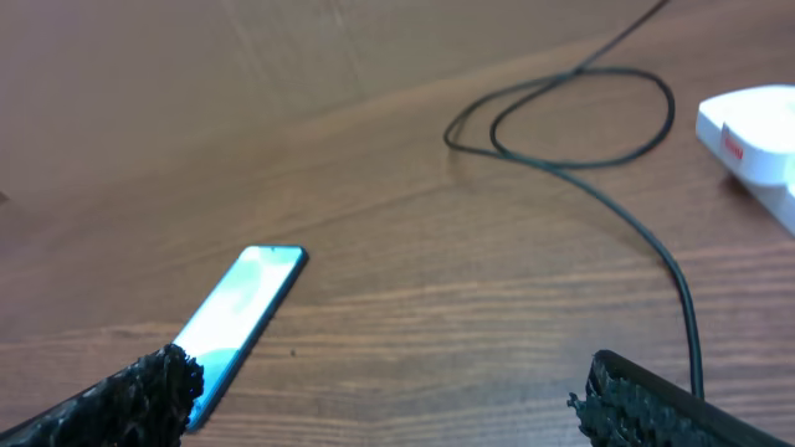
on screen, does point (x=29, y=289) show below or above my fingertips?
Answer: Above
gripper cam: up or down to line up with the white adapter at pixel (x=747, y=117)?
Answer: Up
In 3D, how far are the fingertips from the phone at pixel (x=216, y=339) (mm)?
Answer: 255 millimeters
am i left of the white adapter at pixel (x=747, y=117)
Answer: Yes
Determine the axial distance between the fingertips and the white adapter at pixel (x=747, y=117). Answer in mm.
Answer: 167 millimeters
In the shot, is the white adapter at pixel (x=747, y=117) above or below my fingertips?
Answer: Above
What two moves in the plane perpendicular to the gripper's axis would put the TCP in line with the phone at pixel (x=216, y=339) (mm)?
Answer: 135 millimeters left, 137 millimeters down
